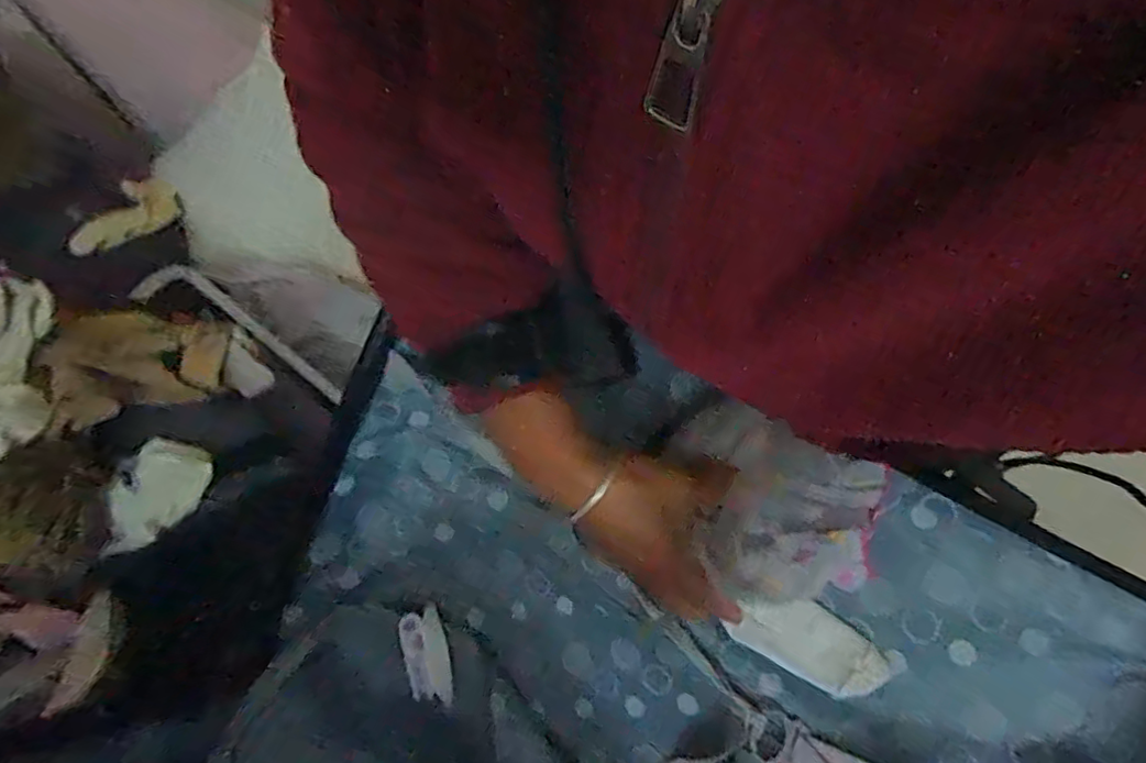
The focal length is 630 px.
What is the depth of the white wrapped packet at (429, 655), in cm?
54.5
